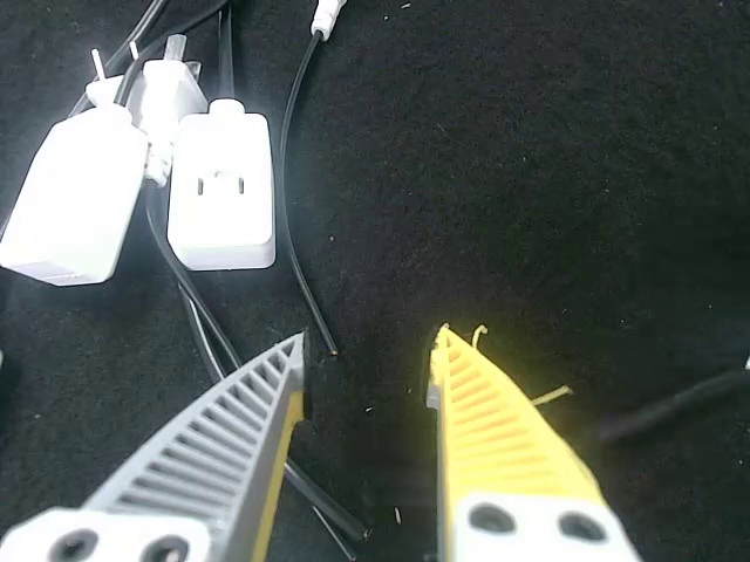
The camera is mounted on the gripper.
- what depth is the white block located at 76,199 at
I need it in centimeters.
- 15.3 centimeters
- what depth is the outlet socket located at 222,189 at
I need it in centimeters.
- 16.3 centimeters
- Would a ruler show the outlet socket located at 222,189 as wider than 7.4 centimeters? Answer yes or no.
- No
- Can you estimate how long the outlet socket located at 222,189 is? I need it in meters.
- 0.058 meters
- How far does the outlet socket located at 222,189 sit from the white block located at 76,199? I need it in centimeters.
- 4.0 centimeters
